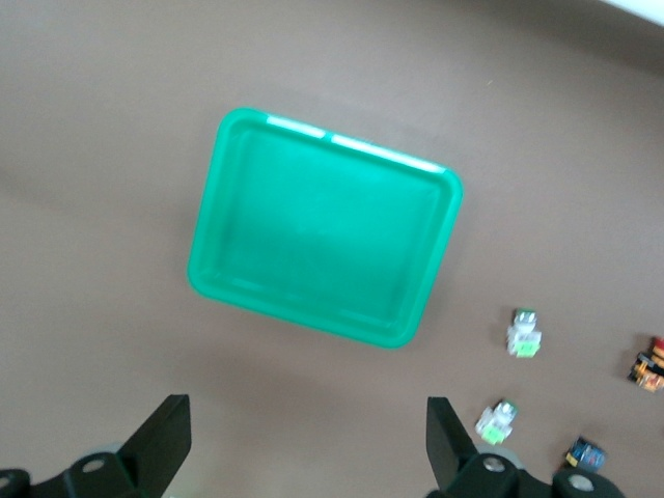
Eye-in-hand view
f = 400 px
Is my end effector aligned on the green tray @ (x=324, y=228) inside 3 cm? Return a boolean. false
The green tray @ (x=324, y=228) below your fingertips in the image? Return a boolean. False.
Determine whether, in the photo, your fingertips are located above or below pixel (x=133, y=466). In the photo, the fingertips are above pixel (x=133, y=466).
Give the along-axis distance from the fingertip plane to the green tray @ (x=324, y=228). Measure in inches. Something like 16.5 in.
